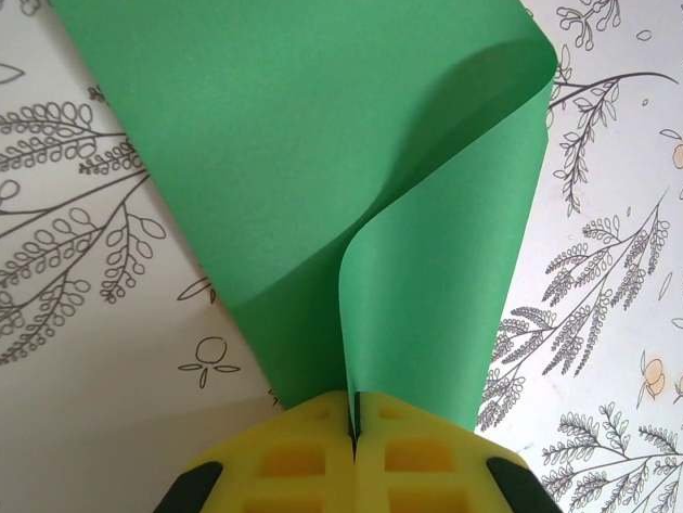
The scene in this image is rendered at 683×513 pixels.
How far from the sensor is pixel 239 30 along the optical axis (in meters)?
0.08

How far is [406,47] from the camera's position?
9.2cm

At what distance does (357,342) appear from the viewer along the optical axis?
92mm

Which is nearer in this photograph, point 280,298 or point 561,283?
point 280,298

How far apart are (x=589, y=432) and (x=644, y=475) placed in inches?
1.47

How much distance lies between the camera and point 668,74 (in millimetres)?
133

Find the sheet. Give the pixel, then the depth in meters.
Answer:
[279, 138], 0.083 meters

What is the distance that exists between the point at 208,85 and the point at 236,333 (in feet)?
0.16

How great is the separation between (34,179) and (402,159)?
0.07 m

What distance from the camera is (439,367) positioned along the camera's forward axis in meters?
0.10

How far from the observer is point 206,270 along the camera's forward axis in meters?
0.08

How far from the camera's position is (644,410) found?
14.2cm

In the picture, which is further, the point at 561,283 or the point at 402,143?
the point at 561,283

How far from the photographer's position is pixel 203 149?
0.256 ft

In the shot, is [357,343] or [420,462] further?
[357,343]

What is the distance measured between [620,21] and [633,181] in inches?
1.87

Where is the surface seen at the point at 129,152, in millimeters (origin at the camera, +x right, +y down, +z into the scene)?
(-38, -18, 75)

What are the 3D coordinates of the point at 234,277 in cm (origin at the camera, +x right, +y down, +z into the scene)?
(-2.1, 0.4, 8.3)
